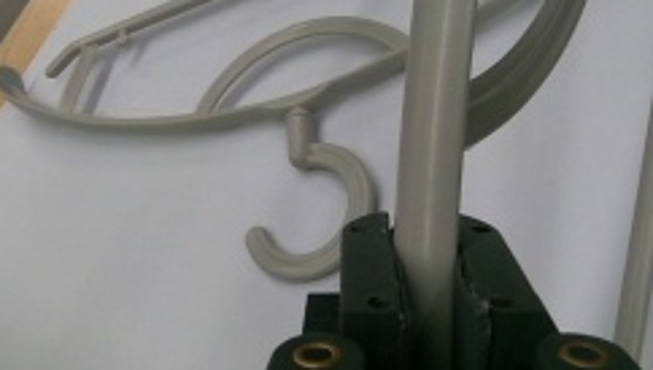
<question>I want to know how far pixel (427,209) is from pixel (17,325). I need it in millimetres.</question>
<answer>299 millimeters</answer>
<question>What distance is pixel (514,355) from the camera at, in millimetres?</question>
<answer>76 millimeters</answer>
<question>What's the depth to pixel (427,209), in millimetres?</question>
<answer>86 millimeters</answer>
